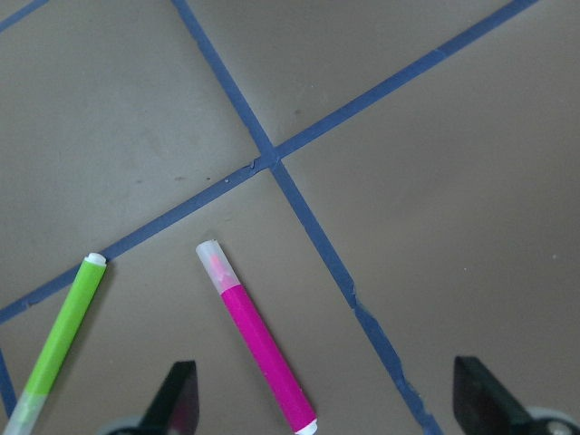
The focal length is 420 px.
**Question:** what depth is point (174, 128) at
Report lengths in inches.
**Answer:** Approx. 12.3 in.

**Question:** I want to know how far point (528, 275) is from point (47, 24). Report lengths in inches.
**Answer:** Approx. 16.3 in.

**Question:** Along the optical axis, what's the offset from point (493, 242) to point (122, 38)? Report lengths in inches.
**Answer:** Approx. 3.2 in.

**Question:** How far is point (528, 275) from me, looking through this camera? Report lengths in inches.
**Answer:** Approx. 9.8 in.

**Question:** Find the distance between point (316, 33) and the camera. Report lengths in inches.
**Answer:** Approx. 12.1 in.

**Question:** What is the depth value of point (102, 394)? Report lengths in inches.
**Answer:** Approx. 11.0 in.

**Question:** Quick one: depth of point (47, 24)? Report lengths in inches.
**Answer:** Approx. 14.0 in.

**Question:** How far is it from point (174, 128) over to point (493, 242)? Report lengths in inches.
**Answer:** Approx. 9.1 in.

